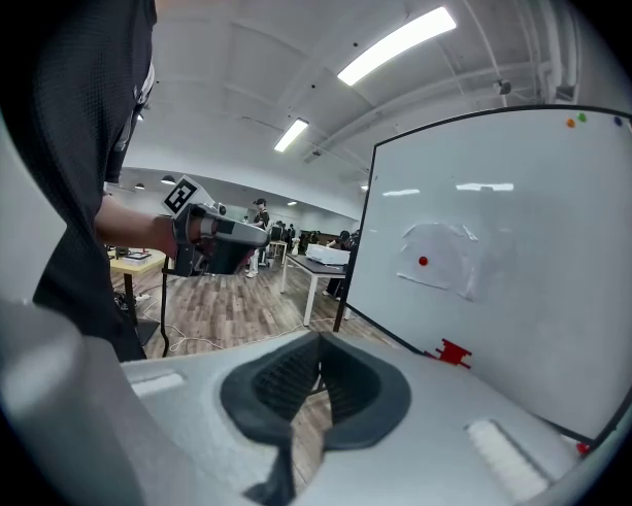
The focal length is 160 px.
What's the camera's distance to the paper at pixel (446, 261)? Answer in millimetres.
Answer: About 427 mm
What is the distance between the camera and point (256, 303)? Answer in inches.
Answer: About 93.9 in
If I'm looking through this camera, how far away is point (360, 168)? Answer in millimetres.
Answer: About 4504 mm
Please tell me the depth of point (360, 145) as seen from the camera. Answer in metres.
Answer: About 3.507 m
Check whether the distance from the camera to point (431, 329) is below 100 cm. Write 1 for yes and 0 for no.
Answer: 1
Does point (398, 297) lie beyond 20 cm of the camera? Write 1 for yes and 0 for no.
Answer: 1
